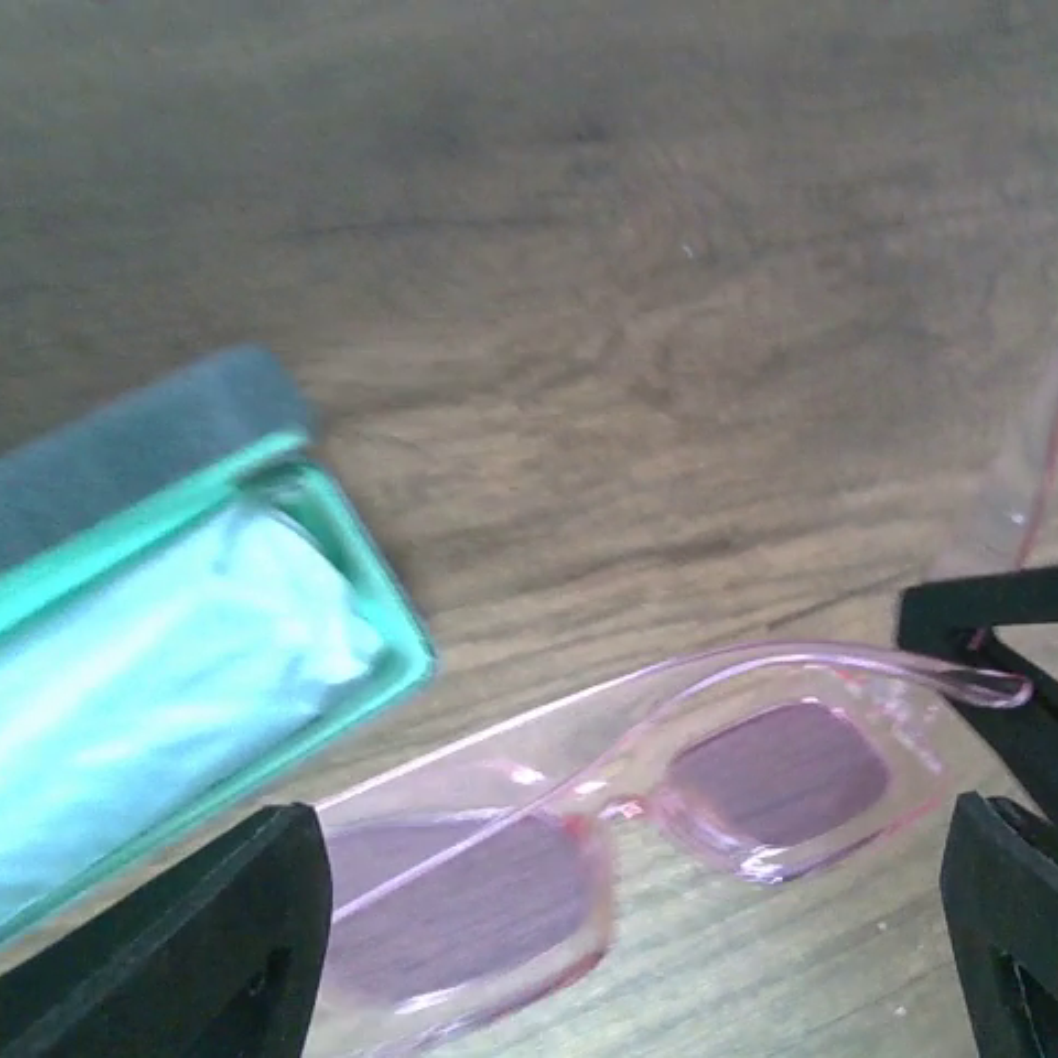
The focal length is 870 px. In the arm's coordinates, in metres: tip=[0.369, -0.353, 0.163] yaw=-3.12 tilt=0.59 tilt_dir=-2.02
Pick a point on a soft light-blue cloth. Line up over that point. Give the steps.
Soft light-blue cloth: at (62, 739)
Going straight down, the gripper lands at: (482, 707)
Error right in the picture ~ -0.102 m
Error up in the picture ~ -0.004 m
Picture right, in the arm's axes = (cos(yaw), sin(yaw)) = (cos(-3.12), sin(-3.12)) = (-1.000, -0.022)
Picture up, in the arm's axes = (-sin(yaw), cos(yaw)) = (0.022, -1.000)
Move = error right * picture right + error up * picture up = -0.102 * (-1.000, -0.022) + (-0.004) * (0.022, -1.000) = (0.102, 0.006) m
Goal = tip + move = (0.369, -0.353) + (0.102, 0.006) = (0.471, -0.347) m
Length of the move = sqrt(0.102**2 + 0.006**2) = 0.102 m
Lined up before moving (within 0.02 m)? 0.102 >= 0.02, so no
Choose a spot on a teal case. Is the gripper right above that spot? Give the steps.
Teal case: at (34, 527)
Going straight down, the gripper lands at: (482, 707)
Error right in the picture ~ -0.082 m
Error up in the picture ~ 0.041 m
Picture right, in the arm's axes = (cos(yaw), sin(yaw)) = (cos(-3.12), sin(-3.12)) = (-1.000, -0.022)
Picture up, in the arm's axes = (-sin(yaw), cos(yaw)) = (0.022, -1.000)
Move = error right * picture right + error up * picture up = -0.082 * (-1.000, -0.022) + 0.041 * (0.022, -1.000) = (0.083, -0.039) m
Goal = tip + move = (0.369, -0.353) + (0.083, -0.039) = (0.452, -0.392) m
Length of the move = sqrt(0.083**2 + (-0.039)**2) = 0.092 m
Lined up (within 0.02 m)? 0.092 >= 0.02, so no
